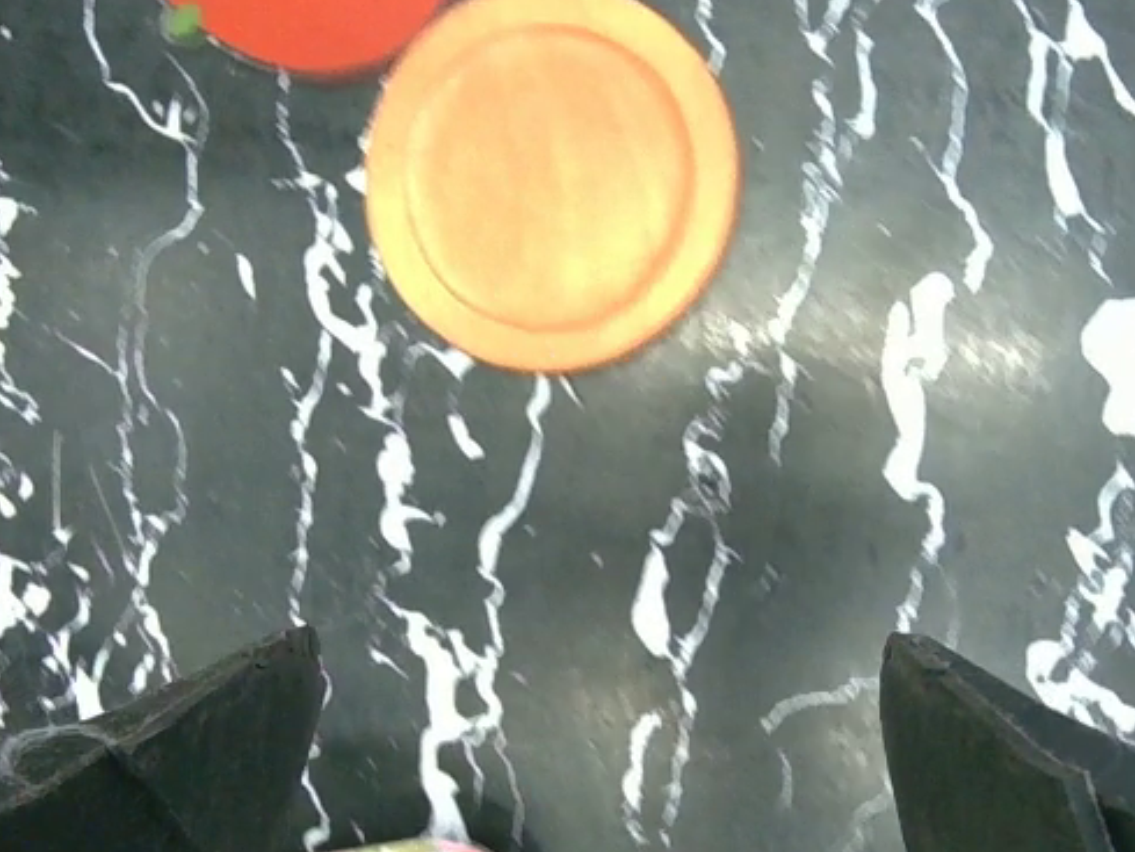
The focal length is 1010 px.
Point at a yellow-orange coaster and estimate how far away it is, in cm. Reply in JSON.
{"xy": [551, 159], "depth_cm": 23.7}
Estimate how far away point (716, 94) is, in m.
0.231
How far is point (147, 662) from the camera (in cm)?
27.3
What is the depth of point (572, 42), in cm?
23.4
